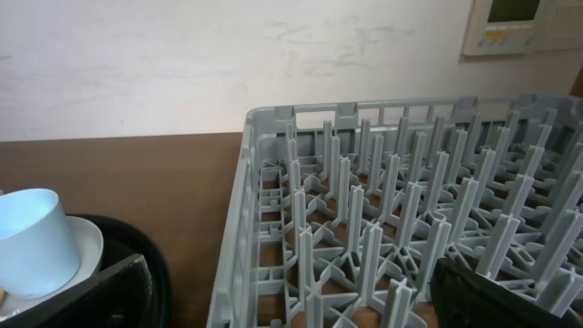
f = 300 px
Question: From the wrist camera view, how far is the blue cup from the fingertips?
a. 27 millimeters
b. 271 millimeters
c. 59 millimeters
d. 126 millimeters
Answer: b.

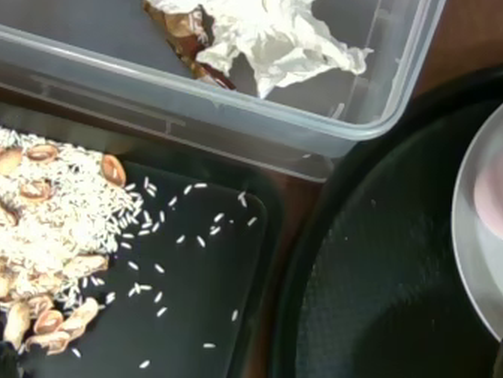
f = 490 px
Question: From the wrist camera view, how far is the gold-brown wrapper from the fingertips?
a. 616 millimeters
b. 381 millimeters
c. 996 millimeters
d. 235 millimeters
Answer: d.

